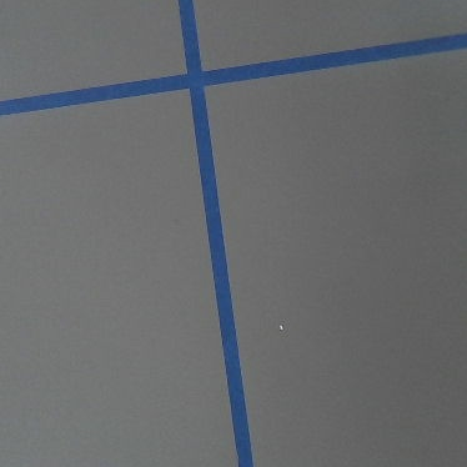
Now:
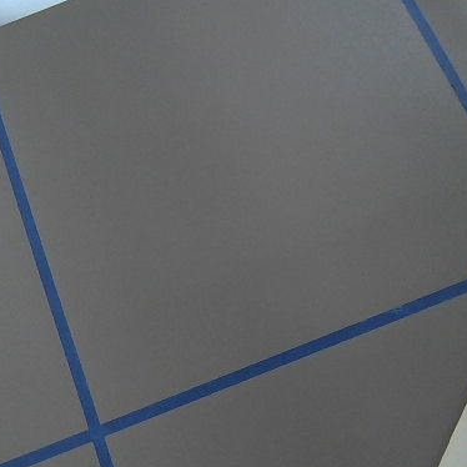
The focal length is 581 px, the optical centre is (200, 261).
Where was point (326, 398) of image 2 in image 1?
out of view
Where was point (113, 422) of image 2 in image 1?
[217, 72]
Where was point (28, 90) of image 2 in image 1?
out of view
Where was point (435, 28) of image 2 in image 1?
out of view
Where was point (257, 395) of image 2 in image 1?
[399, 78]
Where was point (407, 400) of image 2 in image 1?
out of view
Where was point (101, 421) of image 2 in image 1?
[204, 67]
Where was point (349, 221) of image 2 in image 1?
out of view
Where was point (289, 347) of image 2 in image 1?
[451, 30]
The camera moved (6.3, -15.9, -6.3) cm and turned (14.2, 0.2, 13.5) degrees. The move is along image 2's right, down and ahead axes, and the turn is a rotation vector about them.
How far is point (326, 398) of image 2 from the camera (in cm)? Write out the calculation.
Same point in image 1: out of view, so can't triangulate
Estimated depth: about 46.5 cm
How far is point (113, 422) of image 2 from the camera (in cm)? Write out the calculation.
Same point in image 1: (217, 72)
Lens distortion: small
Corrected for the turn = (217, 72) rotated by (-14.2, -0.2, -13.5) degrees = (188, 222)
Disparity in y = 222 - 422 = -200 px
Pixels from centre = 222 - 261 = -39 px
Depth = (focal length * move down - pixels from centre * move ahead) / disparity = (581 * (-15.9) - (-39) * (-6.3)) / (-200) = (-9237.9 - 245.7) / (-200) = -9483.6 / (-200) = 47.4 cm
